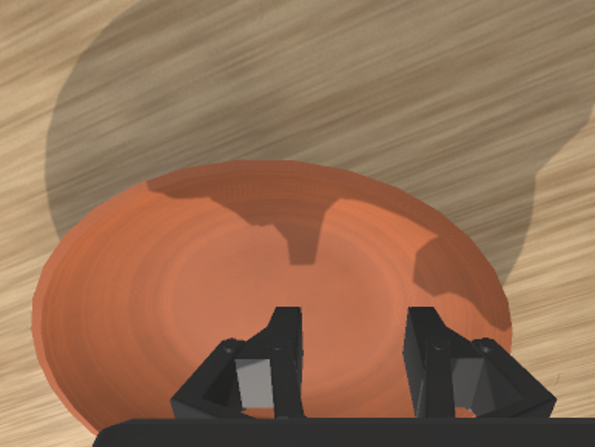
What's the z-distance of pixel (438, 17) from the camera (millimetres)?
123 mm
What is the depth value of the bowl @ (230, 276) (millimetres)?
173 mm
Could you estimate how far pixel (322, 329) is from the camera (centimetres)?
18.6 cm
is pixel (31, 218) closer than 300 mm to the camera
Yes
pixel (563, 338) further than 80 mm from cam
Yes
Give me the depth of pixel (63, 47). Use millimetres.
133 mm
